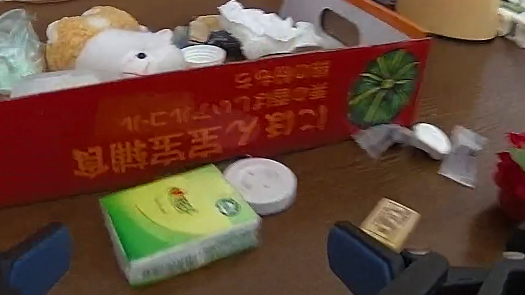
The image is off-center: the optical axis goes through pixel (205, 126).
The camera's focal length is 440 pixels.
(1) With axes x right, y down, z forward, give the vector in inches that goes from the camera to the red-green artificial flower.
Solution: 6.6, 1.5, 7.3
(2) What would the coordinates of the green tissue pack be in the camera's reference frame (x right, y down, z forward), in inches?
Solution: -0.3, 1.9, 7.8
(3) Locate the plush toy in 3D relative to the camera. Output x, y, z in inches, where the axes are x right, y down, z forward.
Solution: -2.3, -2.0, 12.4
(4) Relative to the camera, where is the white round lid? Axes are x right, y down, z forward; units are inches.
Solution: 1.3, 1.4, 9.3
